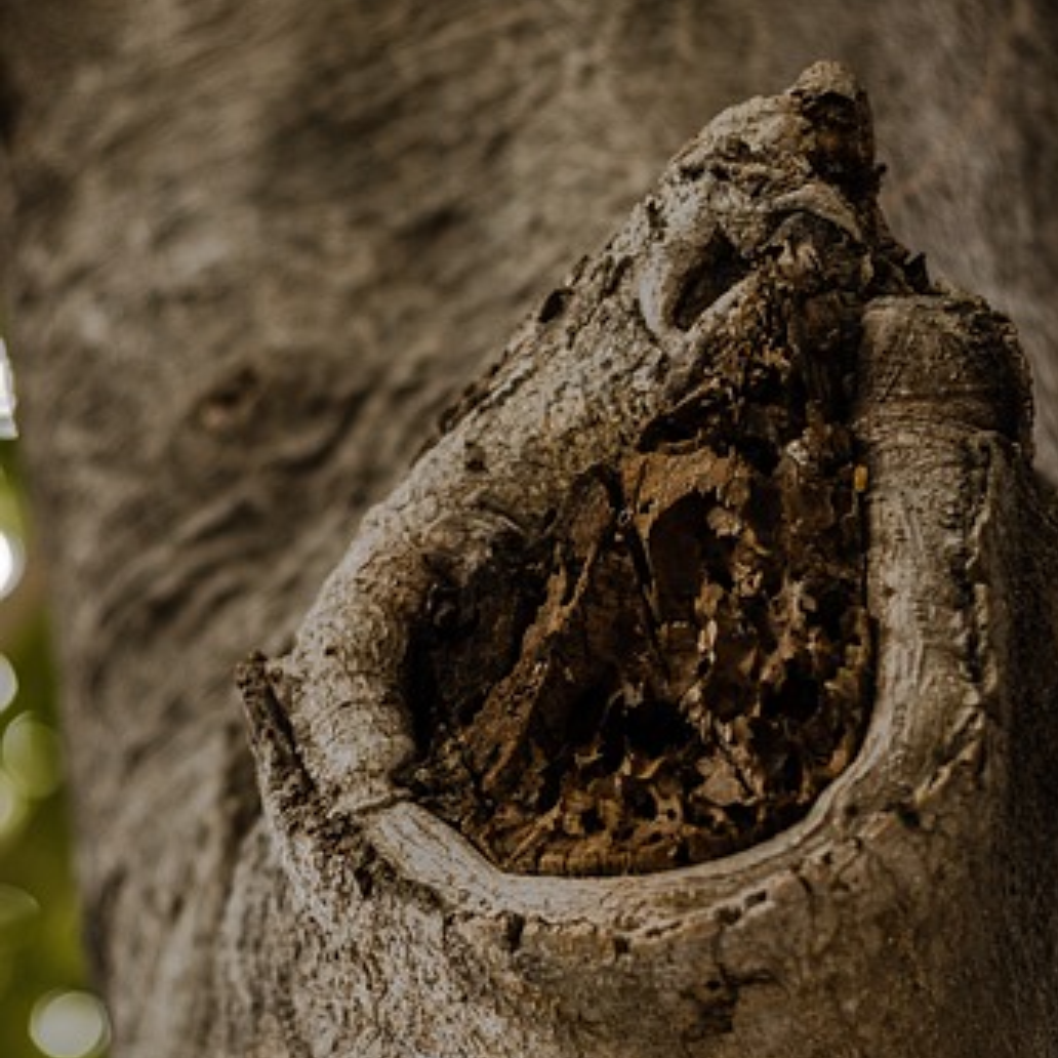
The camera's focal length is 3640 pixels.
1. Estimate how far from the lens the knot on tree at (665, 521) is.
About 58.9 centimetres.
